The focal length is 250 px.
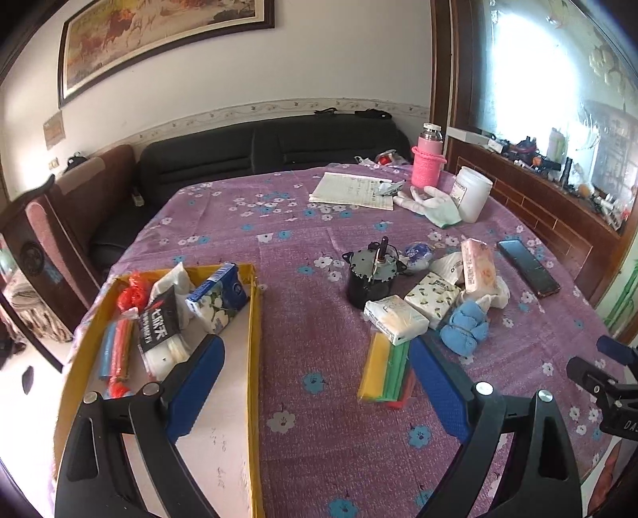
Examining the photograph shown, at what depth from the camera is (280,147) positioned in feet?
4.51

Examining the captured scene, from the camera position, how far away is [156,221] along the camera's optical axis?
0.49 m

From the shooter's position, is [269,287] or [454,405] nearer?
[454,405]

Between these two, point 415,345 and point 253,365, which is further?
point 253,365

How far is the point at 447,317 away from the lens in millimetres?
271

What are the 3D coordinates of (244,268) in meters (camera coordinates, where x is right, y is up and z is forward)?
(-0.093, 0.000, 0.302)

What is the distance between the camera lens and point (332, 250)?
390mm

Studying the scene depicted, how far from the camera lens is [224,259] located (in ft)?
1.22

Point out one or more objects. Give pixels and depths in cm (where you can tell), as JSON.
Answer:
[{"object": "dark sofa", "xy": [247, 151], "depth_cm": 135.9}, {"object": "white wall", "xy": [319, 59], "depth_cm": 123.6}, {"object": "large framed painting", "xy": [159, 36]}, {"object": "brown chair", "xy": [95, 191]}, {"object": "floral border strip", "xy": [278, 107], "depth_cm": 142.0}, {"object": "wood-framed glass partition", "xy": [558, 80]}]

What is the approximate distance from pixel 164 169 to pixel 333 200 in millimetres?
1364

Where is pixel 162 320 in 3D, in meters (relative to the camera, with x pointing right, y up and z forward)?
(-0.168, -0.057, 0.223)

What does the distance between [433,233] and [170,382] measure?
46.5 centimetres

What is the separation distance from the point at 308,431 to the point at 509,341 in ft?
0.88

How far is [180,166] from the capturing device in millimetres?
1299

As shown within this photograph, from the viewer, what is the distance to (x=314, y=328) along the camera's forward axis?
0.28 m

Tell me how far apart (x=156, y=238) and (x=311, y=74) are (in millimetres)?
1567

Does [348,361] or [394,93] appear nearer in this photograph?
[348,361]

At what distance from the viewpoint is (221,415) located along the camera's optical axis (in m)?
0.19
